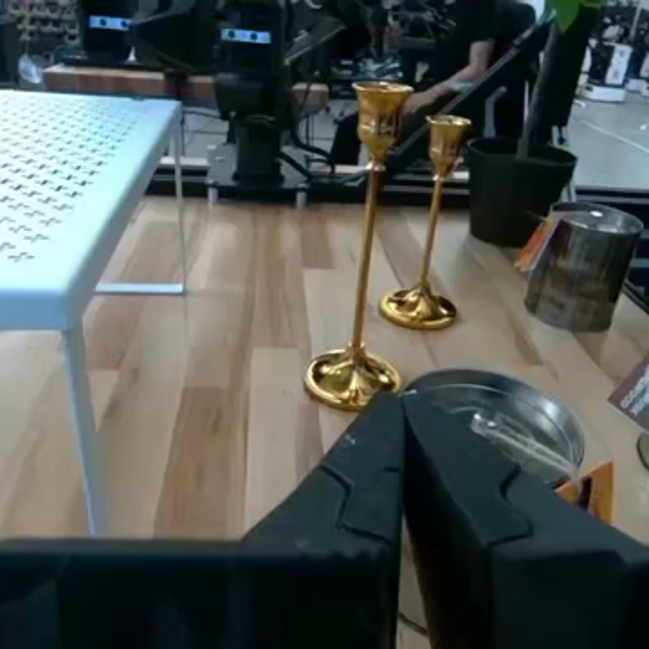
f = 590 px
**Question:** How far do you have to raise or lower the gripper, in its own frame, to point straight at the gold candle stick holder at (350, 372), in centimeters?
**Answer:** Down by 10.7 cm.

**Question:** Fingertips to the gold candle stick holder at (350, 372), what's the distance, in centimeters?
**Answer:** 28.8 cm.

